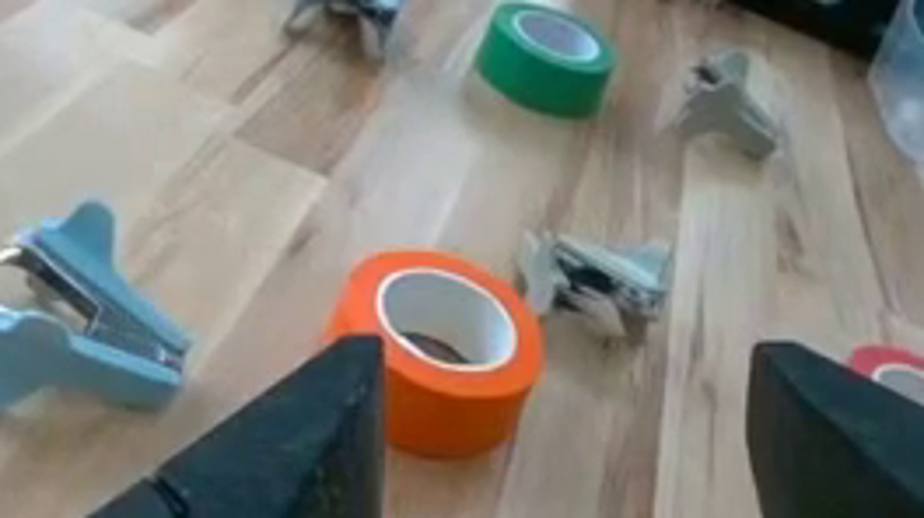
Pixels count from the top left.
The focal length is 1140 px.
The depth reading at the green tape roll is 51.1 centimeters.
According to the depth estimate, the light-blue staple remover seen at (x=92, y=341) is 28.6 centimeters from the camera.
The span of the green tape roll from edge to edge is 6.1 centimeters.
